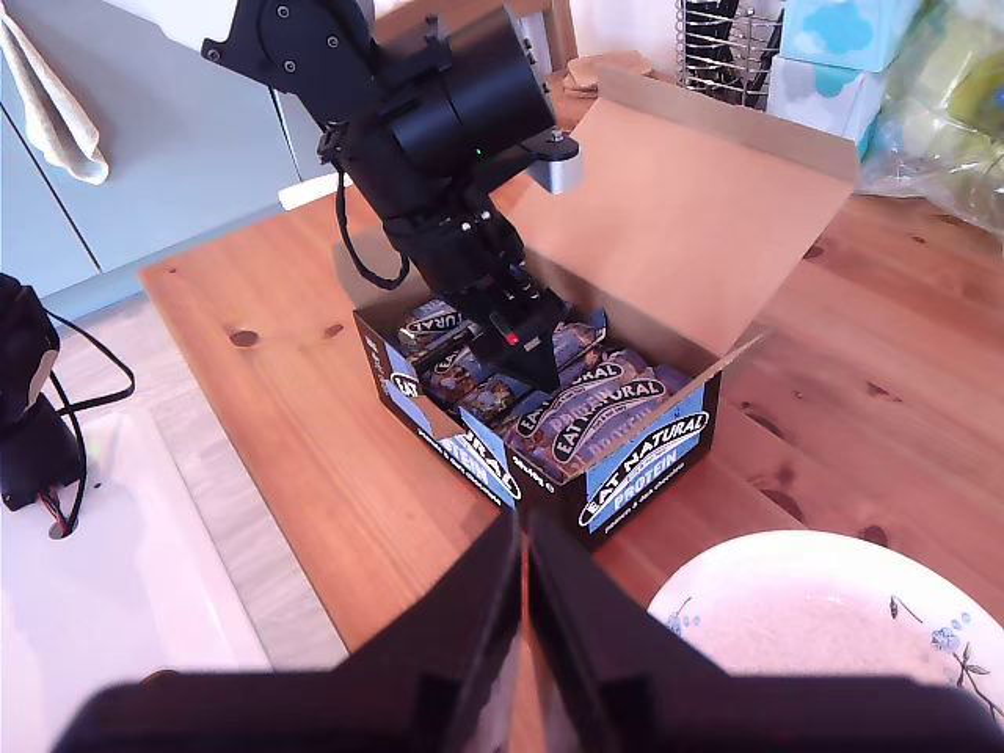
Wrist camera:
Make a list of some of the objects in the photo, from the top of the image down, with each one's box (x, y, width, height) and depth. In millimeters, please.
- white towel: [0, 0, 110, 185], 1800 mm
- clear plastic bag: [858, 0, 146, 242], 667 mm
- black wire basket: [676, 0, 107, 110], 833 mm
- blue and white box: [767, 58, 121, 99], 677 mm
- open cardboard snack box: [334, 71, 524, 478], 501 mm
- purple snack bar: [505, 350, 143, 99], 450 mm
- purple snack bar: [530, 366, 160, 117], 430 mm
- white floral plate: [648, 532, 356, 191], 405 mm

